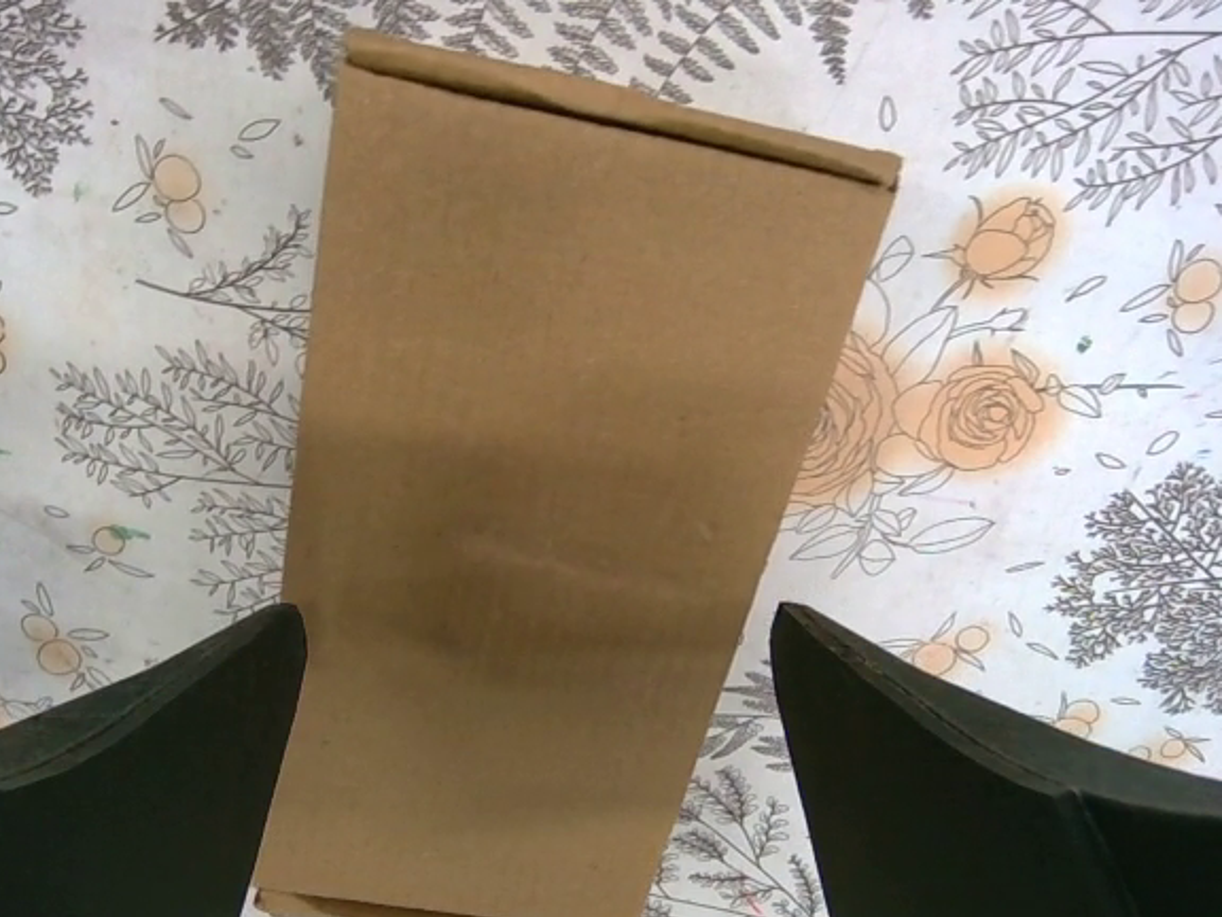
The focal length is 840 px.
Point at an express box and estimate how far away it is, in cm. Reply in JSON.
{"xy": [565, 491], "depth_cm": 15.2}
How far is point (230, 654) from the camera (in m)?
0.116
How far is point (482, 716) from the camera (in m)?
0.173
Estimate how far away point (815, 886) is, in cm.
25.5
